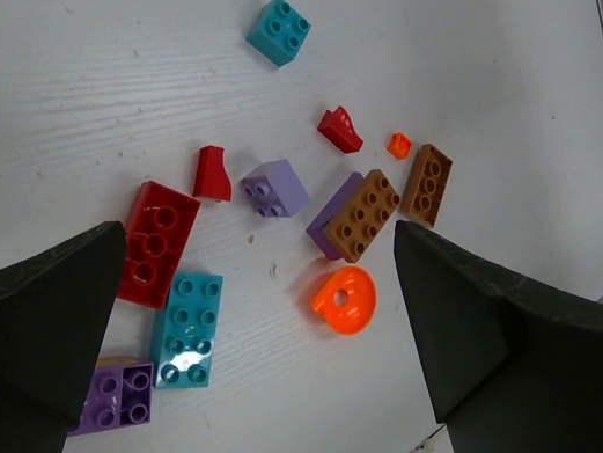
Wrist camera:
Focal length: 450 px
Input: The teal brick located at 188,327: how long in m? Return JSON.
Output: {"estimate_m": 0.064}
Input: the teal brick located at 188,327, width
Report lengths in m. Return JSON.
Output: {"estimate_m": 0.035}
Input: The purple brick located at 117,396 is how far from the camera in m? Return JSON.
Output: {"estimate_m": 0.234}
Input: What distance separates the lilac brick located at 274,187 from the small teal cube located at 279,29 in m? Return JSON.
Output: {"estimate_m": 0.105}
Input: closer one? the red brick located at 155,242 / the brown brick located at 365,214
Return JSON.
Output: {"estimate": "red brick"}
